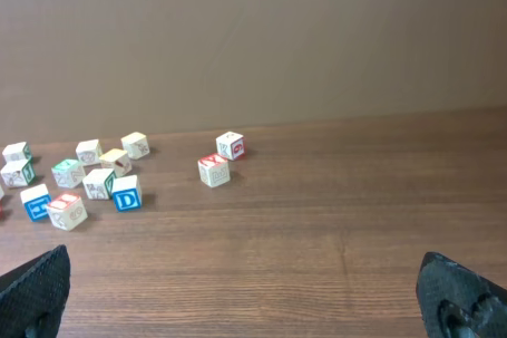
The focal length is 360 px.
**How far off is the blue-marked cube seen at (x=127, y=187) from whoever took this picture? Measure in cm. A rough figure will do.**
The depth is 44 cm.

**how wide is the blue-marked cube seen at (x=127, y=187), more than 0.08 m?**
no

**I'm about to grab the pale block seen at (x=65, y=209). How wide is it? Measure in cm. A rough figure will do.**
Just about 4 cm.

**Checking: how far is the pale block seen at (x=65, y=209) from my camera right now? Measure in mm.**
I'd say 414 mm.

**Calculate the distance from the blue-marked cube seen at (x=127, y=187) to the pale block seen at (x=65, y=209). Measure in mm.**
About 72 mm.

